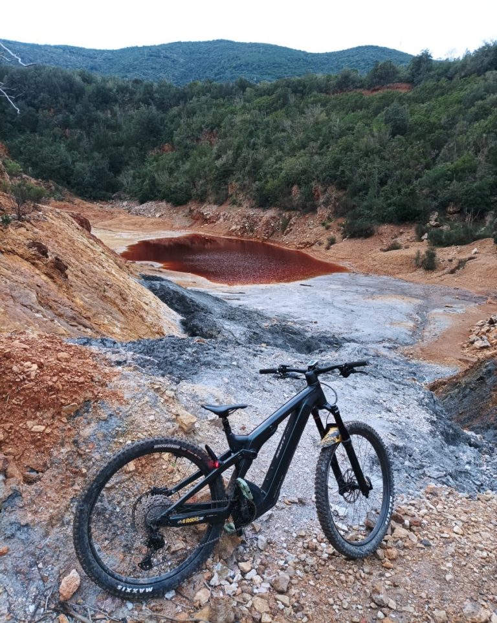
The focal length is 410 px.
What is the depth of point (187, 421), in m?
3.061
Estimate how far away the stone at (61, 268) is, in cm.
718.8
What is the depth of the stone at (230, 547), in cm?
237.5
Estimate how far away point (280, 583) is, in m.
2.256
